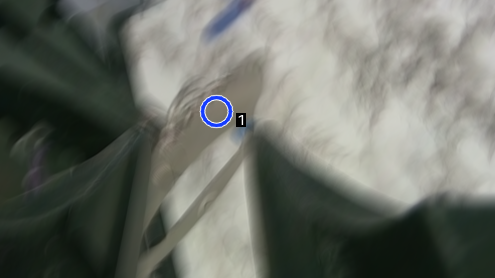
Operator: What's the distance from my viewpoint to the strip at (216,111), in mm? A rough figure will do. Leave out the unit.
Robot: 204
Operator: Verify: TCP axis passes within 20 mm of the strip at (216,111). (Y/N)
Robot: N.
